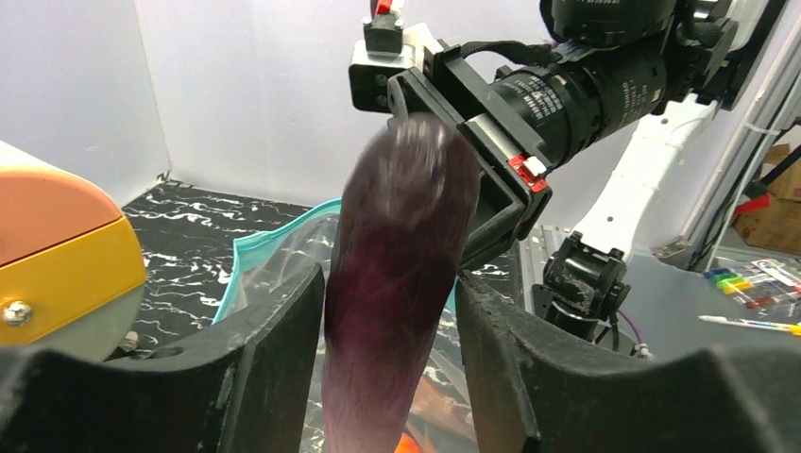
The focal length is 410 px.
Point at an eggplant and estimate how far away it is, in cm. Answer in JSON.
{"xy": [410, 195], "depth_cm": 11.1}
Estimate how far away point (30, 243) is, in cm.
34.0
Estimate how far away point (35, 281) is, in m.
0.347
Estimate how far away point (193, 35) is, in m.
0.721
